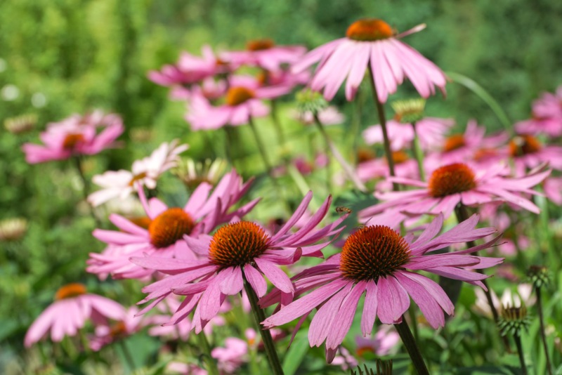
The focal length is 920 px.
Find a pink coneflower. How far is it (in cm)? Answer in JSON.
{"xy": [382, 280], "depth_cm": 41.9}
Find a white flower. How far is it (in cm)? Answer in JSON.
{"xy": [136, 173], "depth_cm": 65.6}
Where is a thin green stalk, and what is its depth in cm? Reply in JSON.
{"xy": [384, 128], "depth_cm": 56.9}
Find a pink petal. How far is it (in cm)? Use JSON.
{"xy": [305, 303], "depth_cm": 41.2}
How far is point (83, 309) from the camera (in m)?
0.849
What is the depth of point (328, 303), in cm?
41.1
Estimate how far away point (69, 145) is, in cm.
85.2
